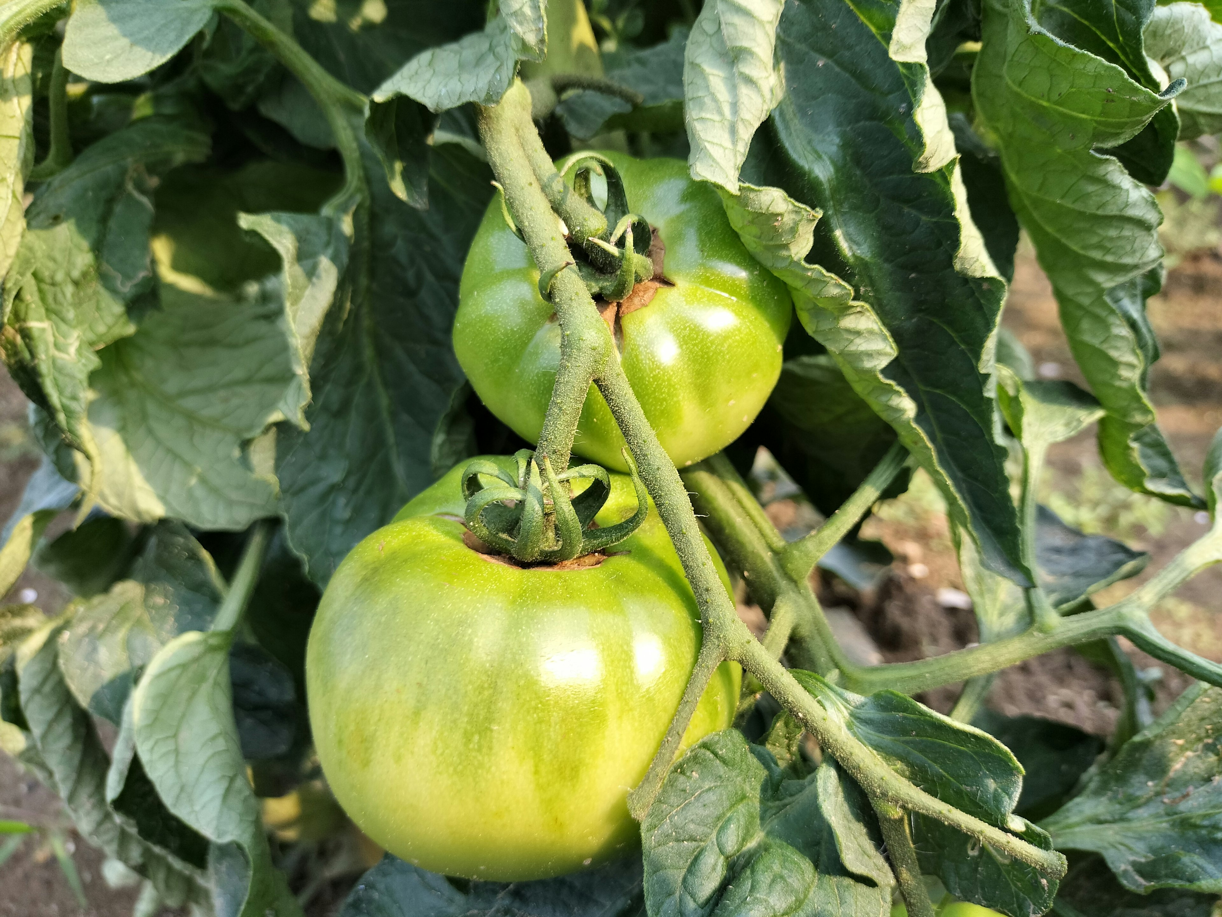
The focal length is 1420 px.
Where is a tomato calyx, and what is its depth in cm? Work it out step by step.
Location: (543, 510)
Edge pixels: (467, 505), (643, 517)
Span in pixels = √((643 - 467)² + (517 - 505)²) = 176 px
Real span ≈ 3.2 cm
Depth = focal length × real span / span in pixels = 1420 × 3.2 / 176 = 25.8 cm
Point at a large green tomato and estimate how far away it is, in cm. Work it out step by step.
Location: (500, 690)
Edge pixels: (313, 723), (731, 664)
Span in pixels = √((731 - 313)² + (723 - 664)²) = 422 px
Real span ≈ 7.3 cm
Depth = focal length × real span / span in pixels = 1420 × 7.3 / 422 = 24.6 cm
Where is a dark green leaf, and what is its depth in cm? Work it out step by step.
Location: (382, 368)
Edge pixels: (313, 577), (452, 145)
Span in pixels = √((452 - 313)² + (577 - 145)²) = 454 px
Real span ≈ 11.0 cm
Depth = focal length × real span / span in pixels = 1420 × 11.0 / 454 = 34.4 cm
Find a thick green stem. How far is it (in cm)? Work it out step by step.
Location: (549, 254)
Edge pixels: (512, 86), (567, 464)
Span in pixels = √((567 - 512)² + (464 - 86)²) = 382 px
Real span ≈ 6.9 cm
Depth = focal length × real span / span in pixels = 1420 × 6.9 / 382 = 25.6 cm
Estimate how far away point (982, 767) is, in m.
0.246
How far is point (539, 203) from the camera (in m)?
0.270
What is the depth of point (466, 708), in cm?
24.0
